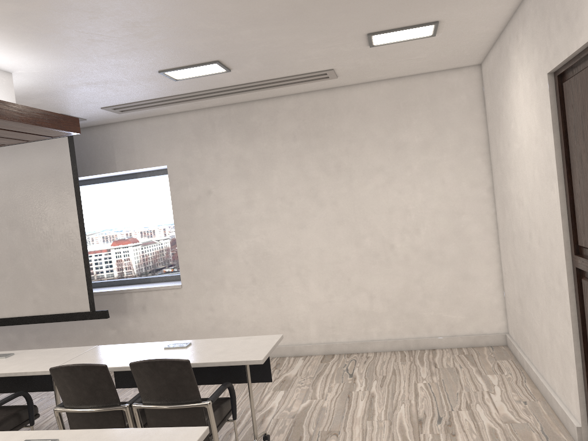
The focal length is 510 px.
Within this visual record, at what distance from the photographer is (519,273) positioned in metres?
4.51

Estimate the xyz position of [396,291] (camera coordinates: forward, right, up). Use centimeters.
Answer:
(554, 112, -77)

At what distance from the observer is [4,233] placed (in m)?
5.75

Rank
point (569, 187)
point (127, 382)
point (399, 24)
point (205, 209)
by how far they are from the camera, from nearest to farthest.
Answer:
point (569, 187) → point (399, 24) → point (127, 382) → point (205, 209)

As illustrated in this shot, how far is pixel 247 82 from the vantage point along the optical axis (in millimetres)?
4882

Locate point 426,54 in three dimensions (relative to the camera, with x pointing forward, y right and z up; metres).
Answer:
(4.63, 1.20, 1.51)

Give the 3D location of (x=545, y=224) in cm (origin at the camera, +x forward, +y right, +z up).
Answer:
(352, 174, -2)

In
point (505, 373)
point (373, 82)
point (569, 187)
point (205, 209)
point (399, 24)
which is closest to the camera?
point (569, 187)

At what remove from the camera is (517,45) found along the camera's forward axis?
377 centimetres

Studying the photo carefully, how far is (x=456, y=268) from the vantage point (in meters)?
5.40

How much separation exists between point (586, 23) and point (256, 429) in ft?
10.2

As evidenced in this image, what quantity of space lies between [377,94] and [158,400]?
3.85 metres

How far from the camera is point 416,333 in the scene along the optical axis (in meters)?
5.52

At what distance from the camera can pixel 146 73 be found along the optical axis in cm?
421

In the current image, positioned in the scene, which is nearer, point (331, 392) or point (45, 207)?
point (331, 392)

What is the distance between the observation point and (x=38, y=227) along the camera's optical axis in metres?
5.66

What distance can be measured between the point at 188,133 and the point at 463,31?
3221 mm

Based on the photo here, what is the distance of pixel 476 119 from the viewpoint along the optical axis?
5.28 meters

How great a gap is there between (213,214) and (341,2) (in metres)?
3.28

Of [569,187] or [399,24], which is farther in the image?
[399,24]

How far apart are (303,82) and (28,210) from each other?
3.35 m

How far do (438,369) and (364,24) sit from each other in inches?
125

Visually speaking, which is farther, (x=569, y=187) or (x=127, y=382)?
(x=127, y=382)
